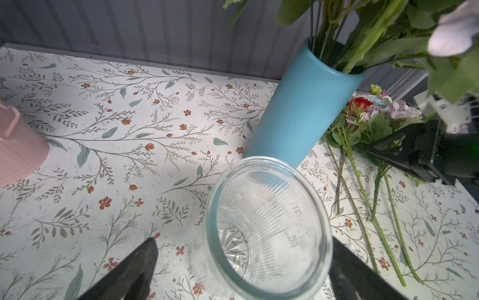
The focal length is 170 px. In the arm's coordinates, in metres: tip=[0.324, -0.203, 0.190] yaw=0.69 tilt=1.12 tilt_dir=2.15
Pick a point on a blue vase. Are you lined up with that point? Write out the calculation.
Blue vase: pixel (315, 90)
Spot straight below the gripper: (210, 270)
Gap right in the picture ≈ 0.076 m
Gap up in the picture ≈ 0.132 m
Picture right, in the arm's axes = (cos(yaw), sin(yaw)) = (cos(0.69), sin(0.69)) = (0.771, 0.637)
Picture up, in the arm's axes = (-sin(yaw), cos(yaw)) = (-0.637, 0.771)
Move = gap right × picture right + gap up × picture up = 0.076 × (0.771, 0.637) + 0.132 × (-0.637, 0.771) = (-0.025, 0.150) m
Target = tip + move = (0.324, -0.203) + (-0.025, 0.150) = (0.299, -0.053) m
Length of the move = √((-0.025)² + 0.150²) = 0.152 m
Lined up (within 0.02 m)? 0.152 ≥ 0.02, so no
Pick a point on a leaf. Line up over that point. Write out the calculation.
Leaf: pixel (110, 132)
Spot straight below the gripper: (210, 270)
Gap right in the picture ≈ -0.201 m
Gap up in the picture ≈ 0.195 m
Picture right, in the arm's axes = (cos(yaw), sin(yaw)) = (cos(0.69), sin(0.69)) = (0.771, 0.637)
Picture up, in the arm's axes = (-sin(yaw), cos(yaw)) = (-0.637, 0.771)
Move = gap right × picture right + gap up × picture up = -0.201 × (0.771, 0.637) + 0.195 × (-0.637, 0.771) = (-0.279, 0.022) m
Target = tip + move = (0.324, -0.203) + (-0.279, 0.022) = (0.045, -0.181) m
Length of the move = √((-0.279)² + 0.022²) = 0.280 m
Already lined up (within 0.02 m)? 0.280 ≥ 0.02, so no
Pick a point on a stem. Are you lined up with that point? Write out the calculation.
Stem: pixel (396, 220)
Spot straight below the gripper: (210, 270)
Gap right in the picture ≈ 0.354 m
Gap up in the picture ≈ 0.076 m
Picture right, in the arm's axes = (cos(yaw), sin(yaw)) = (cos(0.69), sin(0.69)) = (0.771, 0.637)
Picture up, in the arm's axes = (-sin(yaw), cos(yaw)) = (-0.637, 0.771)
Move = gap right × picture right + gap up × picture up = 0.354 × (0.771, 0.637) + 0.076 × (-0.637, 0.771) = (0.225, 0.284) m
Target = tip + move = (0.324, -0.203) + (0.225, 0.284) = (0.549, 0.081) m
Length of the move = √(0.225² + 0.284²) = 0.362 m
Lined up (within 0.02 m)? 0.362 ≥ 0.02, so no
